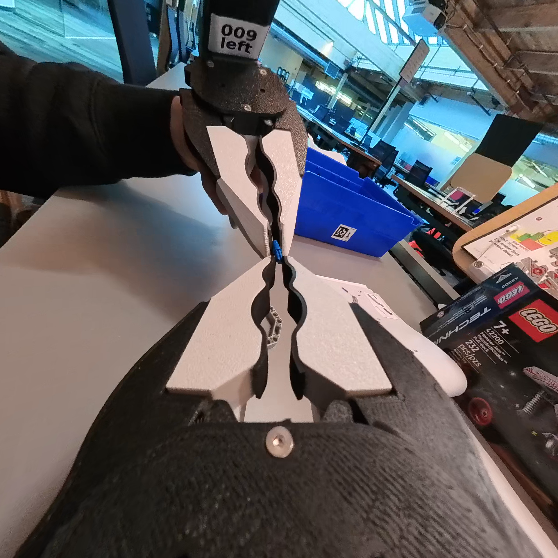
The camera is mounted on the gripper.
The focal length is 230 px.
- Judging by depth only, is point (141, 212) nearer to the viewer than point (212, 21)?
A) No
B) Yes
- A
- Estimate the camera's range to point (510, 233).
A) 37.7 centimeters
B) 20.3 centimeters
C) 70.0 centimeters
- A
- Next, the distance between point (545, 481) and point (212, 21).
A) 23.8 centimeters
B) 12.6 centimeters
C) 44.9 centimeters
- C
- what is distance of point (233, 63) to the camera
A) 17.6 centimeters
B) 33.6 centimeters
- A
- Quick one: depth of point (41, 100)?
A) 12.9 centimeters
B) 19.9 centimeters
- B
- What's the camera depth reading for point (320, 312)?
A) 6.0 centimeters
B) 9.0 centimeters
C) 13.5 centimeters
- B
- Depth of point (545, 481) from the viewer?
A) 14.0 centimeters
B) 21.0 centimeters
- B
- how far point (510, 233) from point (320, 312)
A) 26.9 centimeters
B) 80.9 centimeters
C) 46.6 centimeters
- C
